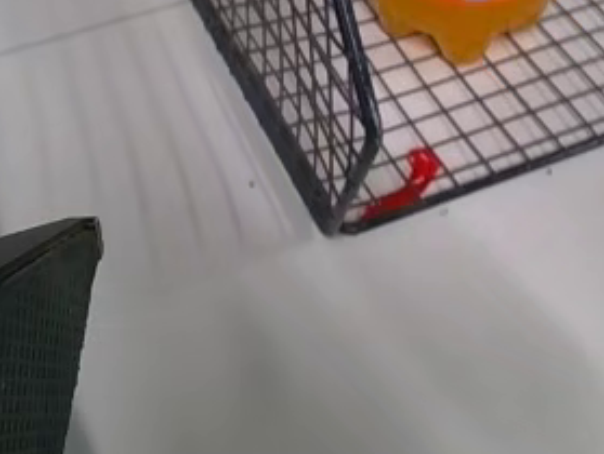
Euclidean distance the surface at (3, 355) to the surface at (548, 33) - 260mm
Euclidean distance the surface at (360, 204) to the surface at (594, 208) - 69mm
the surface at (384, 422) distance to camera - 218mm
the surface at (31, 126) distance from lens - 279mm
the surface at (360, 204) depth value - 256mm
